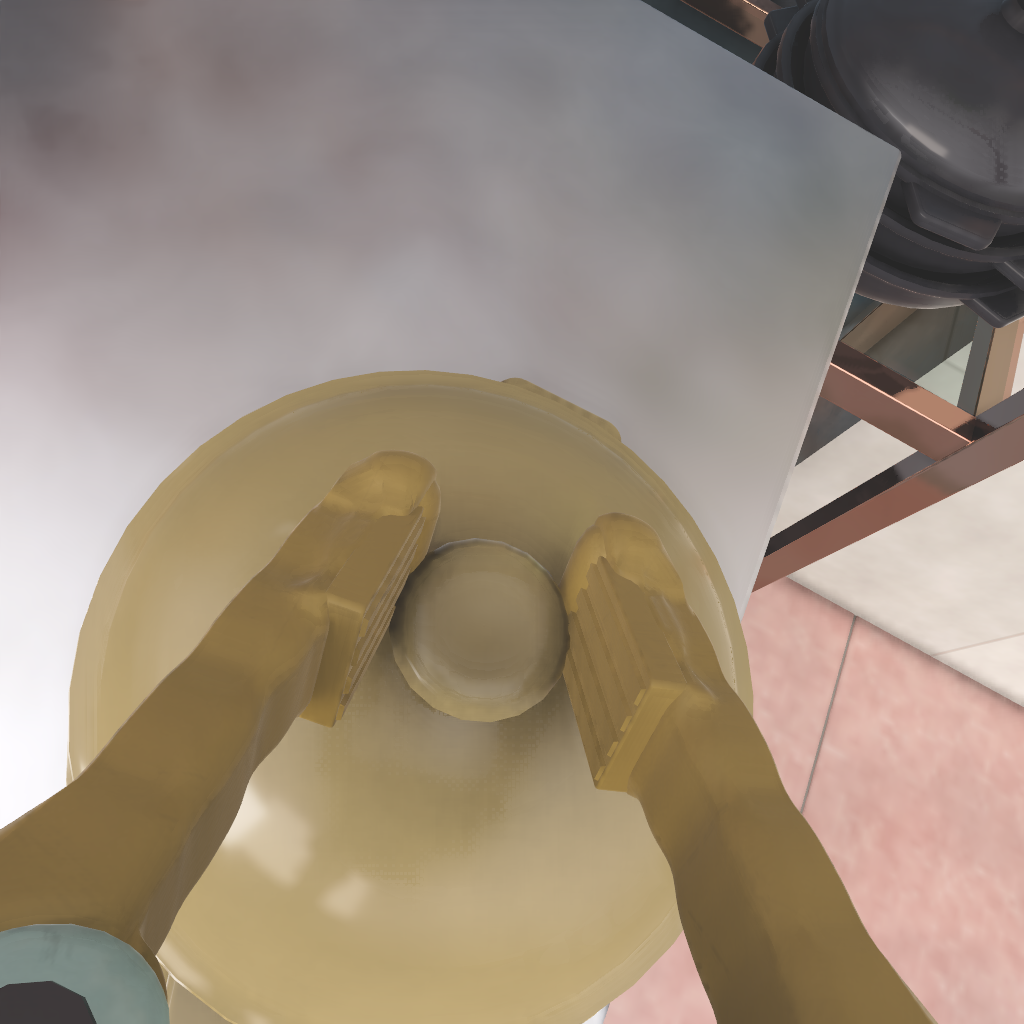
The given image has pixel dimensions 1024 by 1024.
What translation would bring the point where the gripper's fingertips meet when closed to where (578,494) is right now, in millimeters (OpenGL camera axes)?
(17, 12, -28)

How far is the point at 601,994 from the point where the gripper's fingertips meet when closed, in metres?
0.090

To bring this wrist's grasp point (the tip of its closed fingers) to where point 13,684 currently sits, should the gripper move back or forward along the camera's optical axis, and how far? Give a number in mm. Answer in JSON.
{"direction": "forward", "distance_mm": 88}

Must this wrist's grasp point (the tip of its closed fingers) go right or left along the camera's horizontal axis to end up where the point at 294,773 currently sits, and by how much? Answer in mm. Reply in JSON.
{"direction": "left", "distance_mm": 34}

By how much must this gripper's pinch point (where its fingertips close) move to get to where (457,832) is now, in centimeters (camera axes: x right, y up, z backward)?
(-0.6, -4.8, 0.4)

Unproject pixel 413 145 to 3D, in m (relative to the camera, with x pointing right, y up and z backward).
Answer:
(-0.043, 0.159, -0.330)

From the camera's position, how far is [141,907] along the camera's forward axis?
0.060 metres

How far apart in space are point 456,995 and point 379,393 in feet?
0.397

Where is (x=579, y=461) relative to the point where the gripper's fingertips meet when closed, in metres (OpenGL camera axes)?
(0.018, 0.019, -0.036)

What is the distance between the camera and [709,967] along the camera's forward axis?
0.277ft

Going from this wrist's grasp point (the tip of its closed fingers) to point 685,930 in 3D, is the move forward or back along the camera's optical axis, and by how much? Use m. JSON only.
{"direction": "back", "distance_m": 0.046}

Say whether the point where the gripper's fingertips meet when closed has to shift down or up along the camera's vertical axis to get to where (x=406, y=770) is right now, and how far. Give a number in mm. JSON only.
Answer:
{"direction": "down", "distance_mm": 37}

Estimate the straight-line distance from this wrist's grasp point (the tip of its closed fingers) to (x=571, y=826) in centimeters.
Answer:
5.1

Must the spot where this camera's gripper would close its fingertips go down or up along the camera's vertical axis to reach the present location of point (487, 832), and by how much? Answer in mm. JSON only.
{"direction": "down", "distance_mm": 48}

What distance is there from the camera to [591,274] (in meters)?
0.327

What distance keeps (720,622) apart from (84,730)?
0.133 m

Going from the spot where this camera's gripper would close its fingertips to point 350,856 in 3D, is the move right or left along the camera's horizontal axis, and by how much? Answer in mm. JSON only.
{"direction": "left", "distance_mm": 24}

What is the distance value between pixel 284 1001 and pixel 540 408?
0.134 metres

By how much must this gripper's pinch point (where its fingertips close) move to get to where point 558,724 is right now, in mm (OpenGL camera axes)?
(12, -31, -5)

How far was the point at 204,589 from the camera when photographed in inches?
5.60
